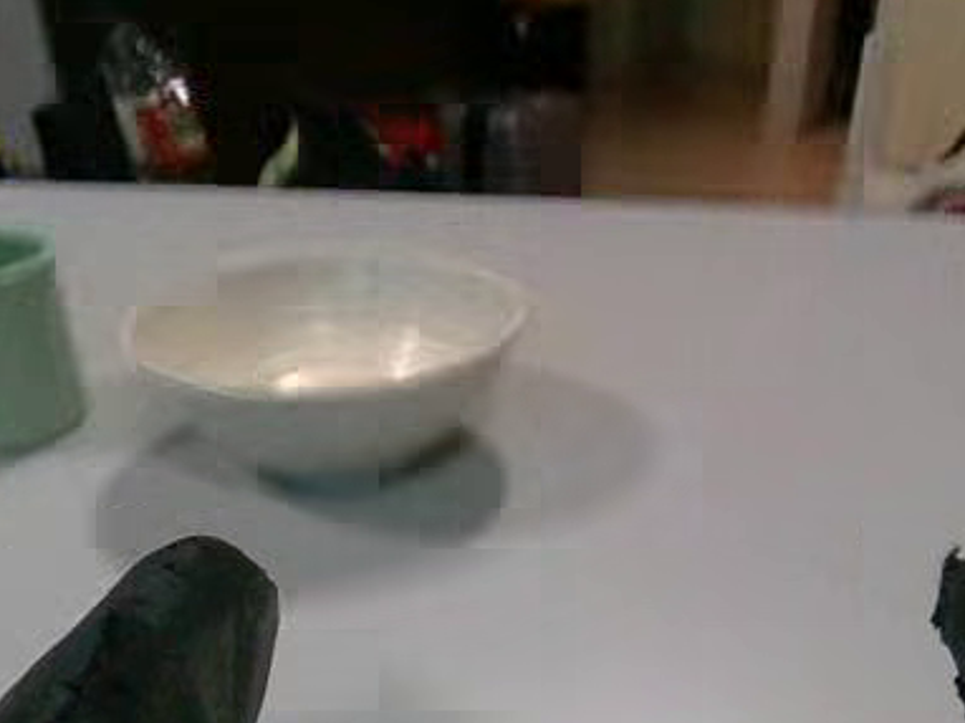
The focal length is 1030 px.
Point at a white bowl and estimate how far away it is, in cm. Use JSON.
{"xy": [324, 362], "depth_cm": 44.9}
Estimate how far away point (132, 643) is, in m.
0.07
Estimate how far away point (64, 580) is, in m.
0.36
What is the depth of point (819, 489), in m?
0.40
